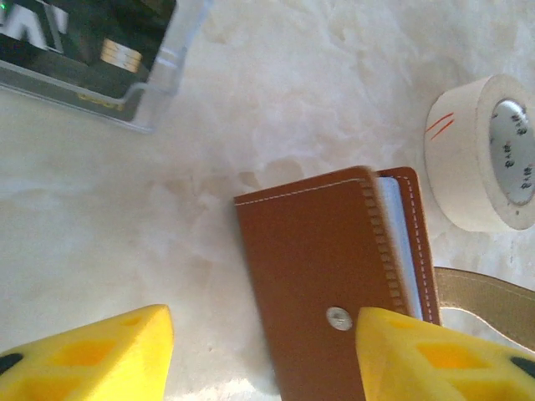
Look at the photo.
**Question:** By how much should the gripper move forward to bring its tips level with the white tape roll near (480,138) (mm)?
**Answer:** 144

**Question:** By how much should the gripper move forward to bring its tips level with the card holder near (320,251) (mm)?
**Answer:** 30

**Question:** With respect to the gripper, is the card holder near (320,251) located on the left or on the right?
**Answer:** right

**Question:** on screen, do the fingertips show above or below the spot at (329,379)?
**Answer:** above

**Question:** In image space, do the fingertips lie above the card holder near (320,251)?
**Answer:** no

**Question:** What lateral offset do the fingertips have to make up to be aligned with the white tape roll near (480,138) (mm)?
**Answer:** 142 right

